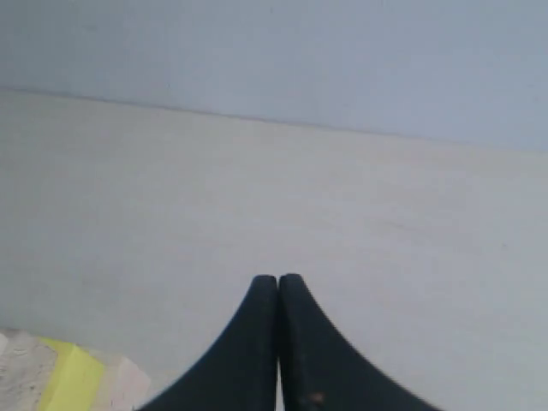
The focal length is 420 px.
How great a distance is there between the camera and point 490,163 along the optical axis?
54.1 centimetres

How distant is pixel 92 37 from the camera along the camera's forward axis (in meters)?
0.540

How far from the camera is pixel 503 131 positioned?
1.687 ft

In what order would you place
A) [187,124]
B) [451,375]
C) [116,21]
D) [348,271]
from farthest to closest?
1. [187,124]
2. [116,21]
3. [348,271]
4. [451,375]

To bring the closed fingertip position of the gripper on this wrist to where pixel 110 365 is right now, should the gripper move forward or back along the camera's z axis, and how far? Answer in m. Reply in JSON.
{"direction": "forward", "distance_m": 0.231}

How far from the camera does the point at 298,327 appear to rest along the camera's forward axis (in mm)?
87

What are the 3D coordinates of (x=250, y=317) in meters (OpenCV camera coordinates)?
(-0.005, 0.028, 0.090)

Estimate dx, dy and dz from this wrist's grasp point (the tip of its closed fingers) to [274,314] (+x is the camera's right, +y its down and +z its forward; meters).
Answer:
(-0.001, -0.006, -0.027)

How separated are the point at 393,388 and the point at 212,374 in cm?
2.9

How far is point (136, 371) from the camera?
1.273 ft

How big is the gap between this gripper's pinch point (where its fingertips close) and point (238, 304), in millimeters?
349

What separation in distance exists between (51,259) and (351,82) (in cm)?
41.3

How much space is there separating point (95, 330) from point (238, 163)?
0.855 ft

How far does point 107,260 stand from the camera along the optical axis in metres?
0.497

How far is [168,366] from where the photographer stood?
16.64 inches

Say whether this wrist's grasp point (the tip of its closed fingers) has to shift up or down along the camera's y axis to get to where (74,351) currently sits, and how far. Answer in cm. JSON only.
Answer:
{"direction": "down", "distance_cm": 8.5}

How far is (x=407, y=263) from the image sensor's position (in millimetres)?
468

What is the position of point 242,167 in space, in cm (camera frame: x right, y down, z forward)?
(-4.0, -2.7, 56.4)

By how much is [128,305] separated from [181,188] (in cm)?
15.8

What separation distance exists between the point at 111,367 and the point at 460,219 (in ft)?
1.299

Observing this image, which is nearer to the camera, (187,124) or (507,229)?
(507,229)

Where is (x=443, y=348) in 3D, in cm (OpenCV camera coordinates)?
(16.5, 15.7, 41.4)

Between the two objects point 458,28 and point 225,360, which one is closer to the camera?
point 225,360

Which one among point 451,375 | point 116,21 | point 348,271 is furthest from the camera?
point 116,21

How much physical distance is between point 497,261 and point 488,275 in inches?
0.84

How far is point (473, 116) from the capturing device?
506 mm
